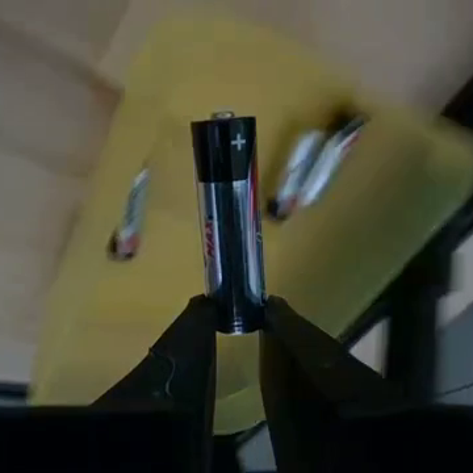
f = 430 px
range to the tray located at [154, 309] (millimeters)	247
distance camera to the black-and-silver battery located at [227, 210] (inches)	4
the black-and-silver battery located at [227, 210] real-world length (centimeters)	5
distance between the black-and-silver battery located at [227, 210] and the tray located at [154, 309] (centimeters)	17
